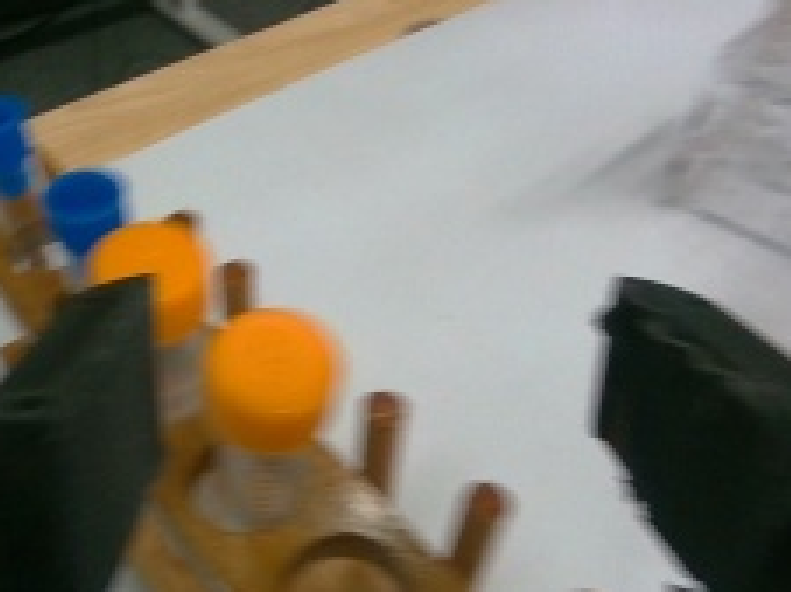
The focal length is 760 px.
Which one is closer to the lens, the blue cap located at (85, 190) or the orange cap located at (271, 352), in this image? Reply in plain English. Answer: When the blue cap located at (85, 190) and the orange cap located at (271, 352) are compared by distance to the camera, the closer is the orange cap.
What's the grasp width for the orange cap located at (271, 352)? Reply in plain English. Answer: Edge to edge, the orange cap located at (271, 352) spans 1.9 cm.
